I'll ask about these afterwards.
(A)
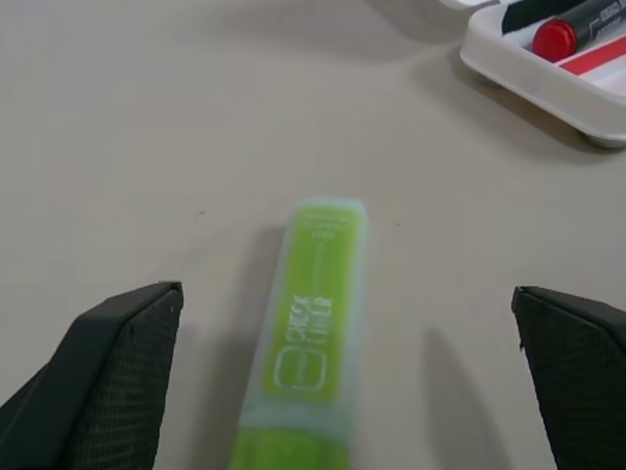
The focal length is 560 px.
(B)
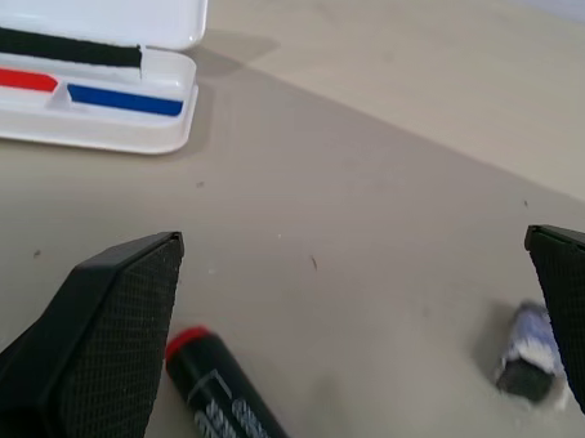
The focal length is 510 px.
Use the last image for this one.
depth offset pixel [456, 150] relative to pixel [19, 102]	7.3 cm
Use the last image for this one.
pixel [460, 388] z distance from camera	17.3 cm
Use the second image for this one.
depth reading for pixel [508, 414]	16.6 cm
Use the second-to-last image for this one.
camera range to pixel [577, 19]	22.9 cm
